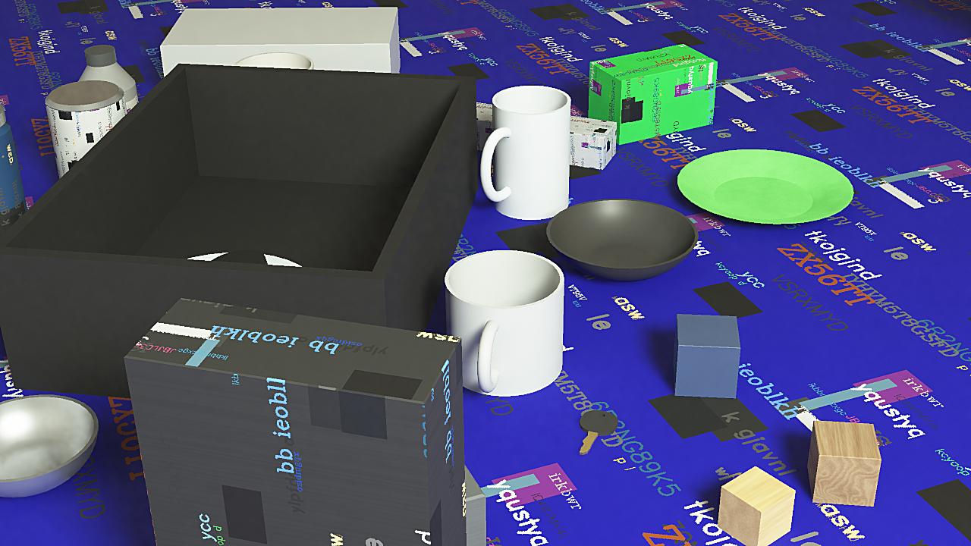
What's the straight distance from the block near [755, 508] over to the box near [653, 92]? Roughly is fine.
Approx. 2 ft.
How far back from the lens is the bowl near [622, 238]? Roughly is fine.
Approx. 4 ft.
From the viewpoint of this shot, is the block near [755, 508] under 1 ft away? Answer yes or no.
No.
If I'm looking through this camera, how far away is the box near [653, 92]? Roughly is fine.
Approx. 5 ft.
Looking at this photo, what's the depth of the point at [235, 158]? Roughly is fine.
Approx. 4 ft.
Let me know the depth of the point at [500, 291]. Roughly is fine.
Approx. 3 ft.
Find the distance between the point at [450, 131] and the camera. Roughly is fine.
Approx. 4 ft.
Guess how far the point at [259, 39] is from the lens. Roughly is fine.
Approx. 5 ft.
